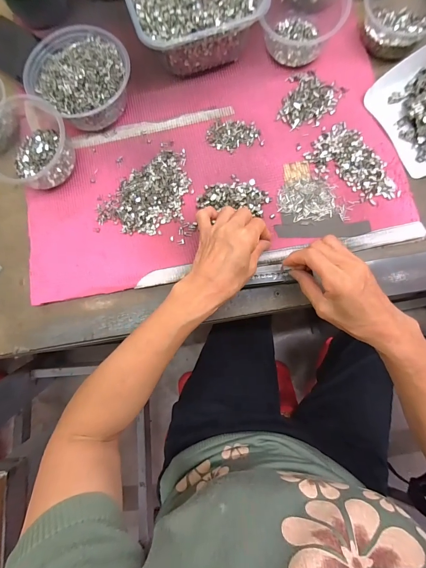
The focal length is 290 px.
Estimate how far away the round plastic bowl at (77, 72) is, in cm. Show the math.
Edges: (23, 78), (129, 78)
True size ≈ 14.8 cm
Size in the image = 129 − 23 = 106 px
Distance = focal length × true size / size in the image = 290 × 14.8 / 106 = 40.5 cm
